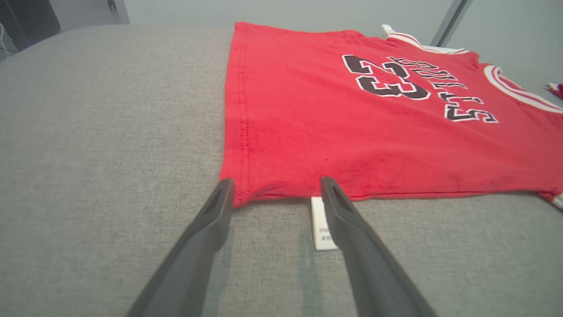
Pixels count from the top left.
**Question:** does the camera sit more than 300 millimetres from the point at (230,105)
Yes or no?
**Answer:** no

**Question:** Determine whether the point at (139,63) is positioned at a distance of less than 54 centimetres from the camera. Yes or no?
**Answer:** yes

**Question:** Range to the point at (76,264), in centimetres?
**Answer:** approx. 11.1 centimetres

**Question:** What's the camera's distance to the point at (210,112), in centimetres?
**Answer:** approx. 19.0 centimetres

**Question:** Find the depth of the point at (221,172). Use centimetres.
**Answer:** approx. 14.9 centimetres

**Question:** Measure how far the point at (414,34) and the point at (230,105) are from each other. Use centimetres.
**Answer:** approx. 76.1 centimetres

